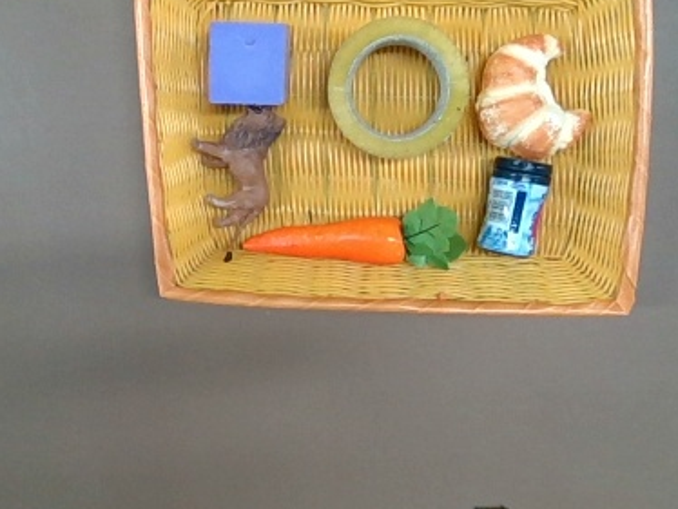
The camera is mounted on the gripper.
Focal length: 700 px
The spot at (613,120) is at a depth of fifty-seven centimetres.
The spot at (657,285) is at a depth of sixty-two centimetres.
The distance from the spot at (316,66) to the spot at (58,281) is thirty-one centimetres.
